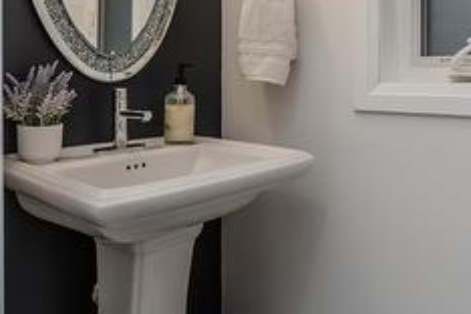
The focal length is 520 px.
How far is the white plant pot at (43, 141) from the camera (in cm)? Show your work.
Opposite edges: (17, 143), (63, 143)
Actual size ≈ 10.5 cm
Apparent size = 63 − 17 = 46 px
Distance from the camera = focal length × actual size ÷ apparent size = 520 × 10.5 ÷ 46 = 118.7 cm
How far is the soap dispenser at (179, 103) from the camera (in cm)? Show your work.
Opposite edges: (179, 64), (179, 143)
Actual size ≈ 22.9 cm
Apparent size = 143 − 64 = 79 px
Distance from the camera = focal length × actual size ÷ apparent size = 520 × 22.9 ÷ 79 = 150.7 cm
